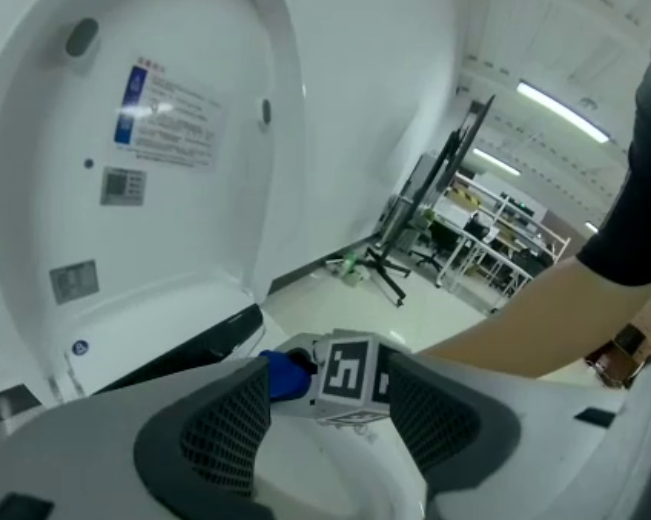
**Pixel column 228, row 284 or pixel column 453, row 43: which one is nearer the camera?**
pixel column 228, row 284

**Pixel column 249, row 180 or pixel column 353, row 312: which one is nearer the camera?**
pixel column 249, row 180

**Pixel column 455, row 213 or pixel column 413, row 261: which one is nearer the camera?**
pixel column 455, row 213

**Tell me the distance between pixel column 455, row 213 and pixel column 228, row 284.**
9.7 feet

**How far off is pixel column 204, row 151 from whoever took this picture?**
0.9 feet

